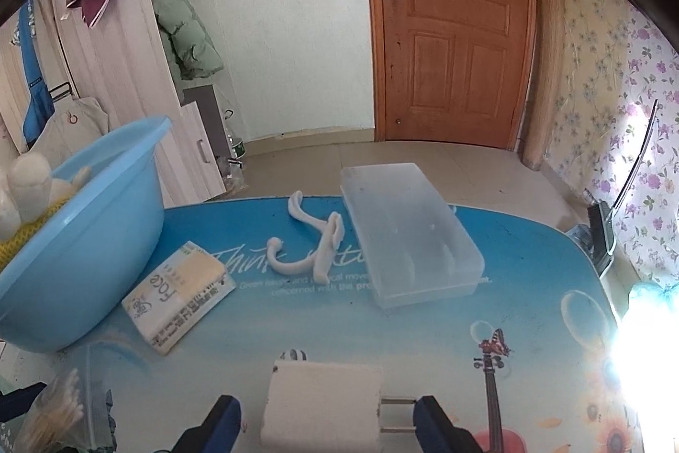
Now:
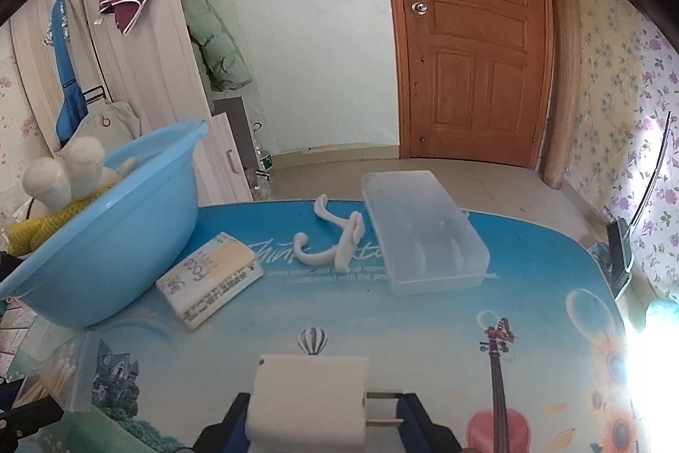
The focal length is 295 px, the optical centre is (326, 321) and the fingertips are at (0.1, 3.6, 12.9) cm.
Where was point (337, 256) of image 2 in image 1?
[315, 265]
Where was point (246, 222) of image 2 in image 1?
[215, 225]
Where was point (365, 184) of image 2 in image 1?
[345, 179]
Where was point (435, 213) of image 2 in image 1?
[423, 214]
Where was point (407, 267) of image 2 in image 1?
[395, 278]
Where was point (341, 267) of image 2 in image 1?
[321, 277]
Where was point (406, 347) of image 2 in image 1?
[395, 368]
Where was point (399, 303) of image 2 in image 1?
[386, 318]
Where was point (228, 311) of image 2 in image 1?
[200, 331]
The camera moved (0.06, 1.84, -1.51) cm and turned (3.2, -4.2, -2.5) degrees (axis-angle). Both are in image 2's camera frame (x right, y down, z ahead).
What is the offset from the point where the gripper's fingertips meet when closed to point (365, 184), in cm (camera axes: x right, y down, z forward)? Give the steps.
In image 1: (345, 179)
Lens distortion: too large to triangulate
Depth ≈ 20.8 cm
Right of the camera ≈ 3.0 cm
Down from the camera ≈ -10.6 cm
From the fingertips = (right, down, depth) - fingertips = (3.0, -10.6, 20.8) - (0.1, 3.6, 12.9) = (2.9, -14.2, 7.9) cm
Between the fingers? no
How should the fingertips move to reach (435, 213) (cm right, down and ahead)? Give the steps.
In image 1: (423, 214)
Lens distortion: too large to triangulate
Depth ≈ 16.9 cm
Right of the camera ≈ 6.9 cm
Down from the camera ≈ -6.8 cm
From the fingertips = (right, down, depth) - fingertips = (6.9, -6.8, 16.9) - (0.1, 3.6, 12.9) = (6.8, -10.4, 4.0) cm
Between the fingers? no
